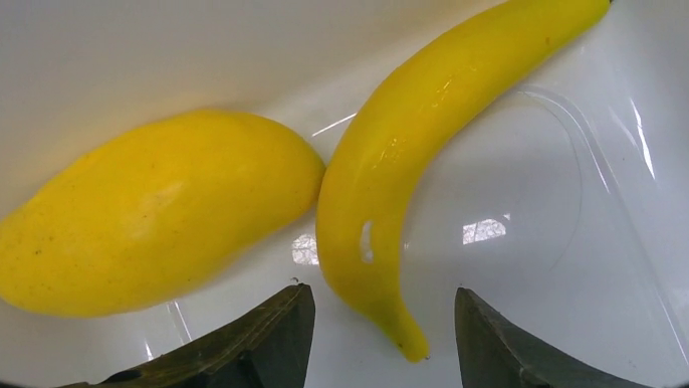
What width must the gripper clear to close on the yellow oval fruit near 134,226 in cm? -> 5.5 centimetres
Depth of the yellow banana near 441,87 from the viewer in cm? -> 14.8 centimetres
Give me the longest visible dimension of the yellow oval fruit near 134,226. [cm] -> 11.1 centimetres
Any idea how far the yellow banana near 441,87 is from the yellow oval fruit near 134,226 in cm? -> 10.9 centimetres
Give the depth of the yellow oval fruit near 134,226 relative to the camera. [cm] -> 13.7 centimetres
